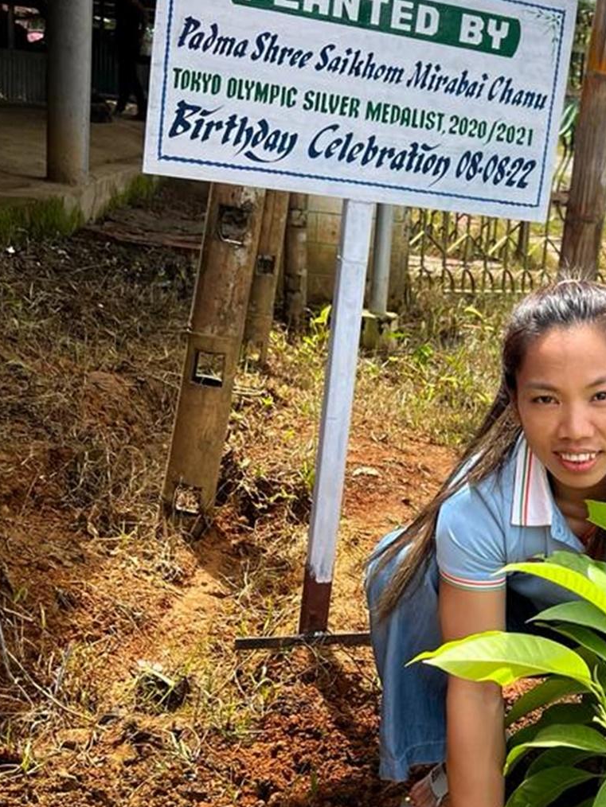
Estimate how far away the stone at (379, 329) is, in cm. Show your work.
Opposite edges: (386, 311), (386, 353)
Physical size ~ 18.6 cm
Size in the image = 353 - 311 = 42 px
Focal length ~ 1170 px
Distance = focal length * physical size / size in the image = 1170 * 18.6 / 42 = 518.1 cm
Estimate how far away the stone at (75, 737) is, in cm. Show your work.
Opposite edges: (57, 739), (92, 738)
Physical size ~ 6.6 cm
Size in the image = sqrt((92 - 57)**2 + (739 - 738)**2) = 35 px
Distance = focal length * physical size / size in the image = 1170 * 6.6 / 35 = 220.6 cm
